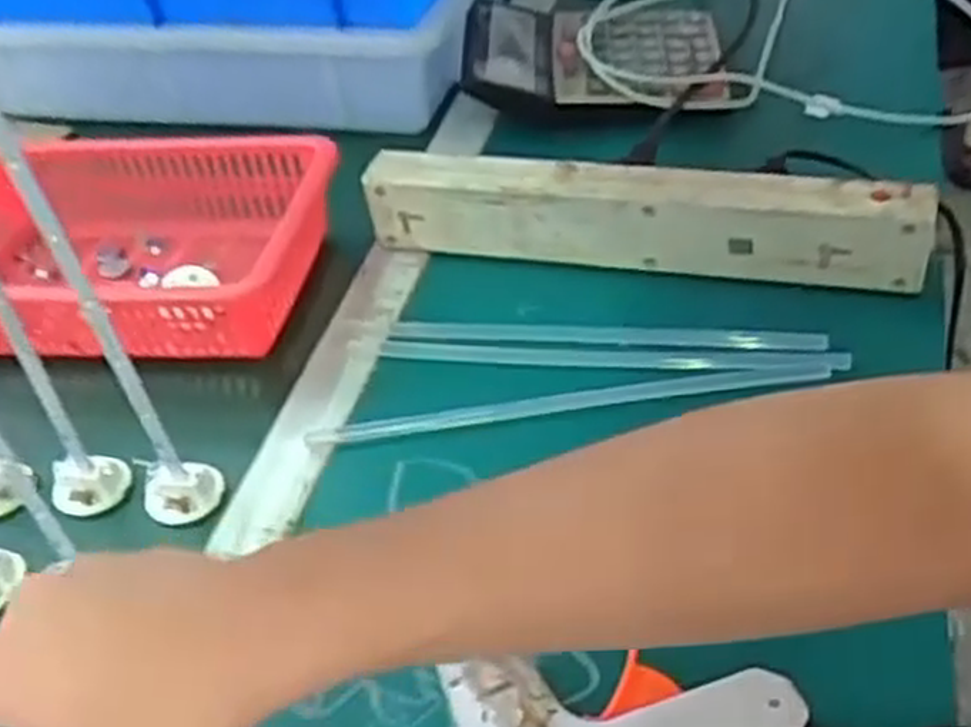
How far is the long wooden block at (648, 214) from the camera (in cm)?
61.8
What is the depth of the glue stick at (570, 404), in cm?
56.0
